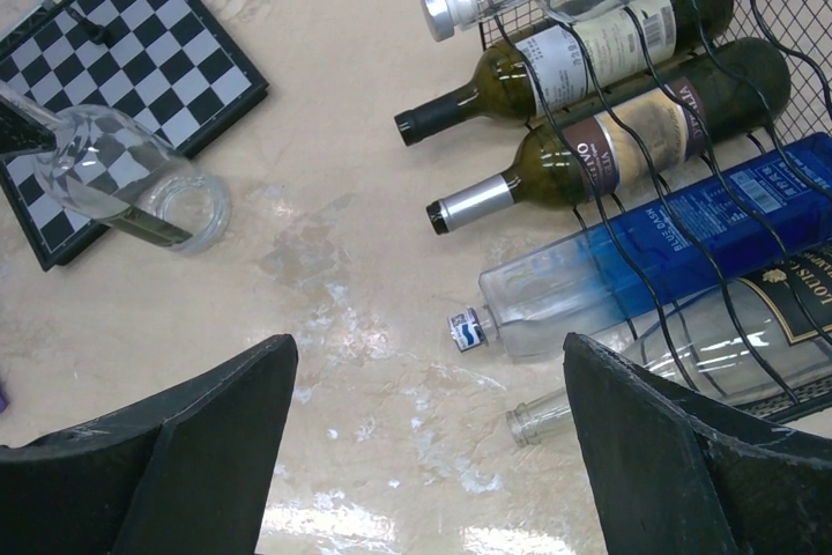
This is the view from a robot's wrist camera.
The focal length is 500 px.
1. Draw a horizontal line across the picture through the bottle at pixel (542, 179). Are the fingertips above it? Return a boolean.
False.
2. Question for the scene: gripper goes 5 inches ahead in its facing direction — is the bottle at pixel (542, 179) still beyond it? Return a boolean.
true
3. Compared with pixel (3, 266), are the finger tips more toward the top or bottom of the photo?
The finger tips are nearer the bottom of the photo than pixel (3, 266).
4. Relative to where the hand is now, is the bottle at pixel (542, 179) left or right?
Hmm, right.
